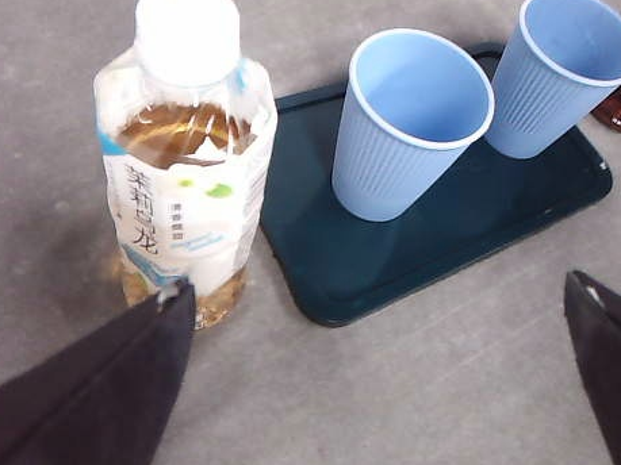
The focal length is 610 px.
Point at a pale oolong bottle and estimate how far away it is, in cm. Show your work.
Pixel: (184, 107)
Opposite edges: (104, 165), (273, 141)
Apparent size = √((273 - 104)² + (165 - 141)²) = 171 px
Real size ≈ 5.8 cm
Distance = focal length · real size / apparent size = 610 · 5.8 / 171 = 20.7 cm
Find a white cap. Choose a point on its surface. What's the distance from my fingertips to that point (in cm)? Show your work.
Where the fingertips would meet: at (387, 293), depth ≈ 12.3 cm
White cap: at (187, 39), depth ≈ 18.8 cm
Ahead = object depth - fingertip depth = 18.8 - 12.3 = 6.5 cm
Right of the fingertips ≈ -6.1 cm
Down from the fingertips ≈ -6.2 cm
Total distance = √(ahead² + right² + down²) = √(6.5² + (-6.1)² + (-6.2)²) = 10.9 cm
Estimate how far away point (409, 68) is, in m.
0.372
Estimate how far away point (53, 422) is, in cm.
7.8
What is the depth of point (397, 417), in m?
0.344
